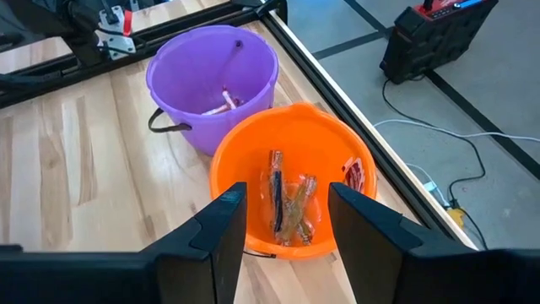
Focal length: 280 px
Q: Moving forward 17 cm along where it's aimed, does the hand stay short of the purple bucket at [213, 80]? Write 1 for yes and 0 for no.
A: 1
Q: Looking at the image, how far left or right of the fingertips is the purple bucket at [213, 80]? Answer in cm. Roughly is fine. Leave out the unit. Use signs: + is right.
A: -11
